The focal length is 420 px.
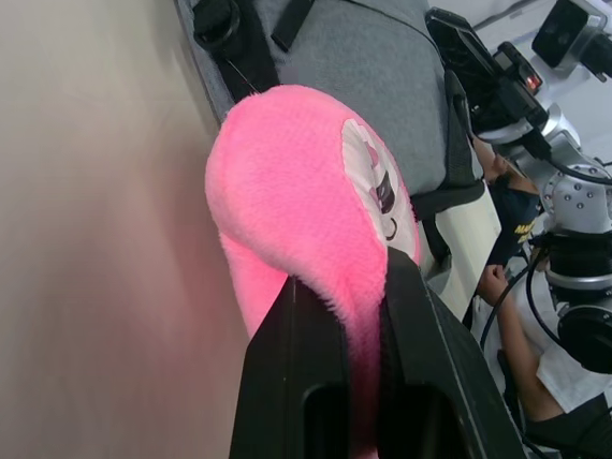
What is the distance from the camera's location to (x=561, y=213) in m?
0.368

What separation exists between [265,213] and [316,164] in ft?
0.046

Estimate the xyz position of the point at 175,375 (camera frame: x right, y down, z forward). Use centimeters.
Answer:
(-3.5, 4.0, 11.6)

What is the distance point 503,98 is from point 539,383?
1041 mm

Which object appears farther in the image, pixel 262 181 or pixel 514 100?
pixel 514 100

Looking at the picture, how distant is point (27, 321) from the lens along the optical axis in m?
0.092

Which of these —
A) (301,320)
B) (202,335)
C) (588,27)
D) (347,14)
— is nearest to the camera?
(301,320)

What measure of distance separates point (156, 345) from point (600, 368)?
0.406 m

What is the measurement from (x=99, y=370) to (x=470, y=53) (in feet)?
0.993

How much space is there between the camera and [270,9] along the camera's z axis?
156 millimetres

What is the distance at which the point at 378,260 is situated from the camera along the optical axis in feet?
0.232

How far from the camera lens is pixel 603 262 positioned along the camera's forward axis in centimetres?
35.9

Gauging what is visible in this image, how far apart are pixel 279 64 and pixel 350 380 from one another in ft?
0.420

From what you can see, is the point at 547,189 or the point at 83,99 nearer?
the point at 83,99

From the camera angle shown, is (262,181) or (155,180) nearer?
(262,181)

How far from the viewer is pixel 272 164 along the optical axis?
76 millimetres

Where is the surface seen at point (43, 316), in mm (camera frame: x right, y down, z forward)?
(-58, 19, 95)

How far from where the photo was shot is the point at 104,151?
12.1 centimetres

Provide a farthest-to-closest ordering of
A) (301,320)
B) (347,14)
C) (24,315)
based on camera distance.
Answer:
(347,14) → (24,315) → (301,320)

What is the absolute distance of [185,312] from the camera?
0.124 meters

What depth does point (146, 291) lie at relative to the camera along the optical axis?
4.58 inches

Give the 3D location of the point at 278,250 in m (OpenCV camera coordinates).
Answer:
(-0.005, 0.003, 0.070)

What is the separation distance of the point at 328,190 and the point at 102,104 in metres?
0.088
